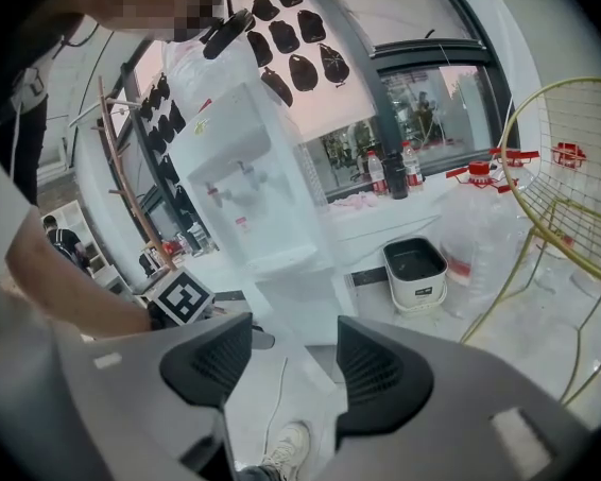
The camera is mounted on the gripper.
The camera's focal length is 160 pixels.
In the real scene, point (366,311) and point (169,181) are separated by 174.6 cm, point to point.
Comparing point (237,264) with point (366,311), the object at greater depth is point (366,311).
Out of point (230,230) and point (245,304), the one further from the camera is point (245,304).
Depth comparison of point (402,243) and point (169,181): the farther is point (169,181).
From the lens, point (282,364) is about 57.7 cm away.
